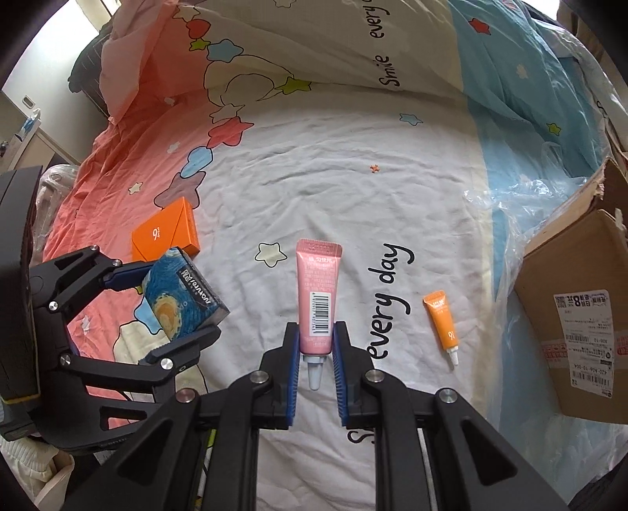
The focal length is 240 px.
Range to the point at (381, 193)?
26 cm
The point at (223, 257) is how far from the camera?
26 cm
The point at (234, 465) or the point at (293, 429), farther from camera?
the point at (293, 429)
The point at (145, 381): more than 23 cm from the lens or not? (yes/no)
no
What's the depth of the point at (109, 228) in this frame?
31 cm
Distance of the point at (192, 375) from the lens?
23 cm
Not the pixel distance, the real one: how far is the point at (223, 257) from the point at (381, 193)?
19 cm
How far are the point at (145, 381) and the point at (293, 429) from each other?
16 cm
